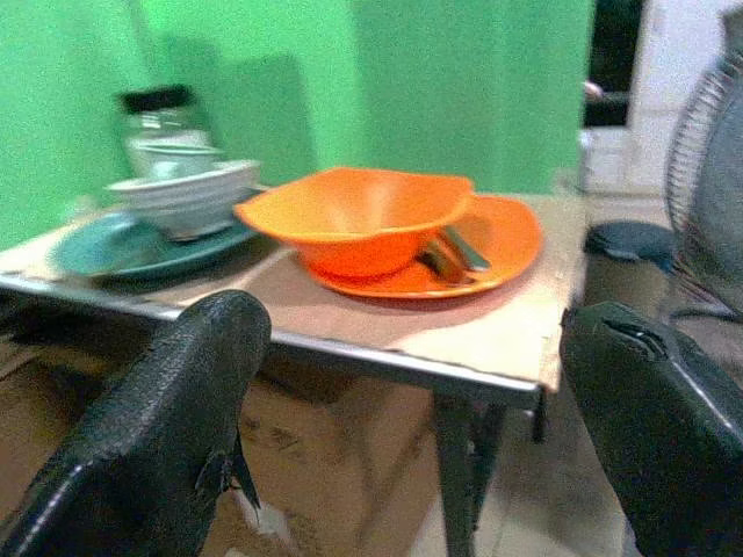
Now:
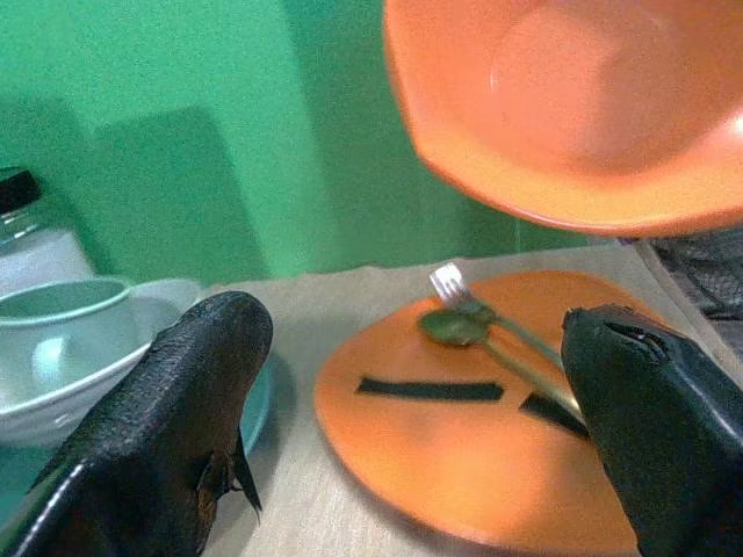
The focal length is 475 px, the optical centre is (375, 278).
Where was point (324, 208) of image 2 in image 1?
[360, 133]
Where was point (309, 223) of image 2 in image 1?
[349, 144]
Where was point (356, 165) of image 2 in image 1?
[383, 103]
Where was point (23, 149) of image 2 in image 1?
[185, 73]
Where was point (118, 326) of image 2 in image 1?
[202, 164]
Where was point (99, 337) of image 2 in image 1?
[190, 165]
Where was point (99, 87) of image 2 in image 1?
[232, 35]
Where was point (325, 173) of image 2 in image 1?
[362, 107]
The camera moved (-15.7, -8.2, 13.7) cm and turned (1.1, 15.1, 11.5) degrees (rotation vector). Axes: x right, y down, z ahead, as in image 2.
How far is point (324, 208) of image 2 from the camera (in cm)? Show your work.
Match in image 1: (360, 133)
Lens distortion: small
Without the rotation = (360, 133) rotated by (-1.1, -15.1, -11.5) degrees = (202, 155)
Disparity in x = 202 − 324 = -122 px
Pixels from centre = 202 − 375 = -173 px
Depth = (focal length × move right − pixels from centre × move ahead) ÷ disparity = (475 × (-15.7) − (-173) × 13.7) ÷ (-122) = (-7457.5 − (-2370.1)) ÷ (-122) = -5087.4 ÷ (-122) = 41.7 cm
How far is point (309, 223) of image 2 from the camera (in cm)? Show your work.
Match in image 1: (349, 144)
Lens distortion: small
Without the rotation = (349, 144) rotated by (-1.1, -15.1, -11.5) degrees = (192, 168)
Disparity in x = 192 − 309 = -117 px
Pixels from centre = 192 − 375 = -183 px
Depth = (focal length × move right − pixels from centre × move ahead) ÷ disparity = (475 × (-15.7) − (-183) × 13.7) ÷ (-117) = (-7457.5 − (-2507.1)) ÷ (-117) = -4950.4 ÷ (-117) = 42.3 cm
